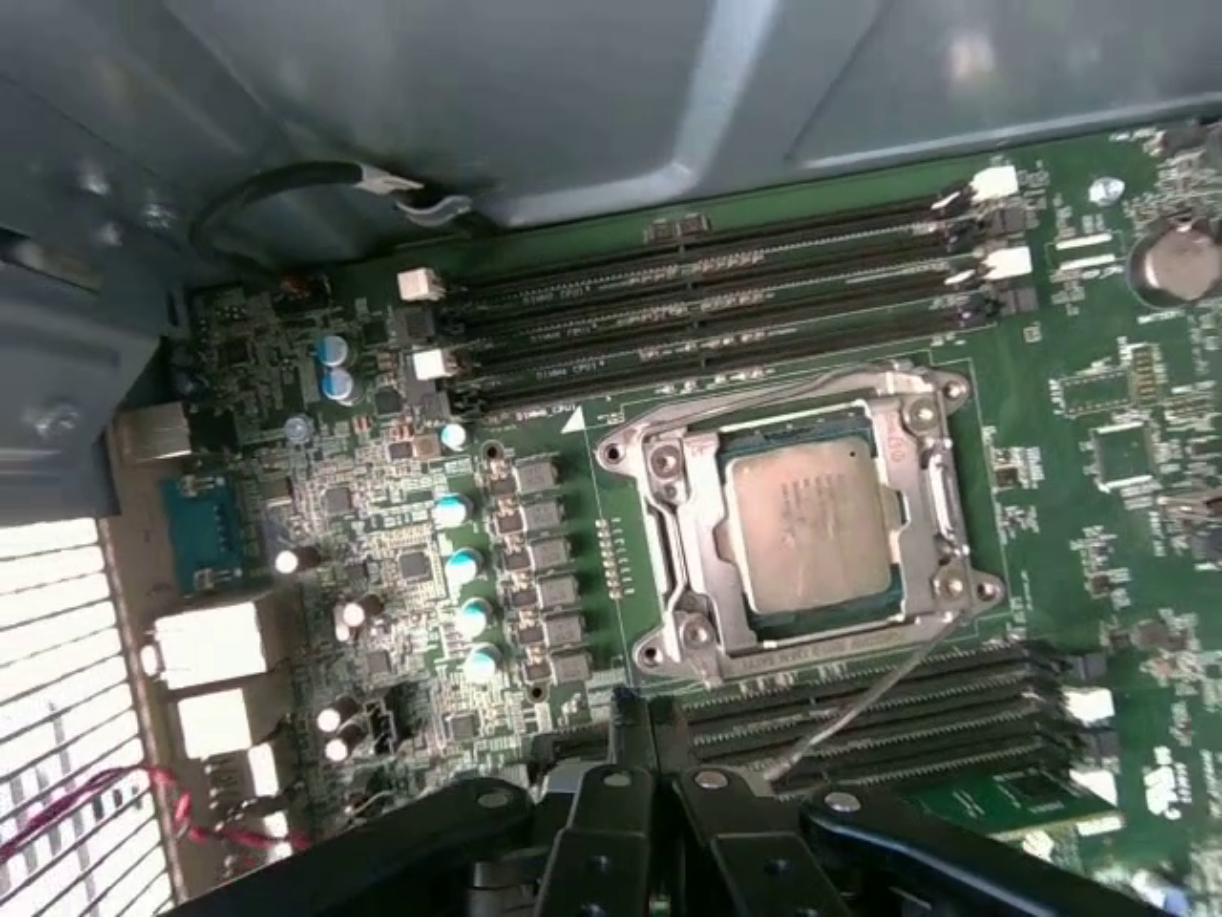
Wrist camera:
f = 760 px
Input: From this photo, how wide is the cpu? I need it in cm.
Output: 4 cm.
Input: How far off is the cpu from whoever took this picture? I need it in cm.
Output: 20 cm.
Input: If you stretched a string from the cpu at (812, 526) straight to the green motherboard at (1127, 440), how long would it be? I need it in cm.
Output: 10 cm.
